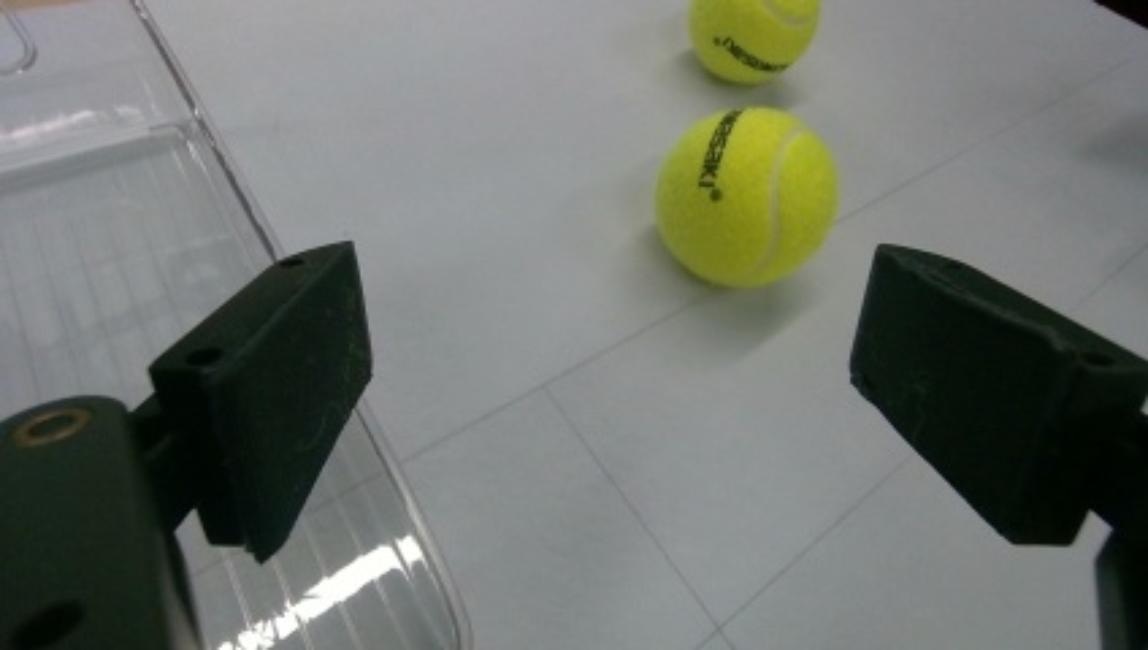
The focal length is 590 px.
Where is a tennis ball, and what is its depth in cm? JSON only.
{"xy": [748, 177], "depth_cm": 19.4}
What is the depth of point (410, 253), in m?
0.222
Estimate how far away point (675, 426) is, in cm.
19.7
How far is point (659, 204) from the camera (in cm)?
22.1
